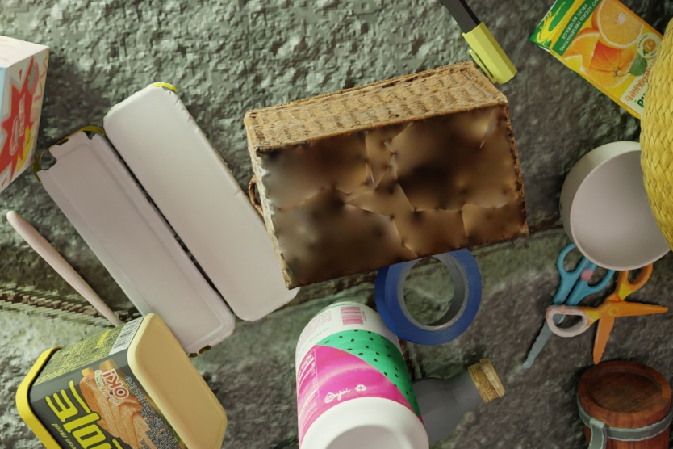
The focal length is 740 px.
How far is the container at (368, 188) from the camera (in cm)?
54.8
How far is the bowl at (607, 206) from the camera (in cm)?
61.4
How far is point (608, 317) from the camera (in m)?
0.656
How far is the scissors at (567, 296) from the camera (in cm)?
66.0
